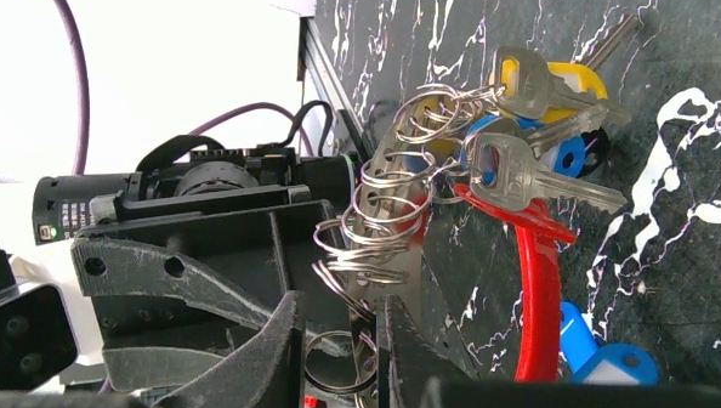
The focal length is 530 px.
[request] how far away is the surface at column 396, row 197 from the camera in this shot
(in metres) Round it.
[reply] 0.15 metres
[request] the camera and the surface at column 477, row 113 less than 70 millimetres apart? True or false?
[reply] false
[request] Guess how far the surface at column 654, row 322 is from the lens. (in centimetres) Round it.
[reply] 19 centimetres
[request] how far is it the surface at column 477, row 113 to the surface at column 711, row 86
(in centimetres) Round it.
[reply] 8 centimetres
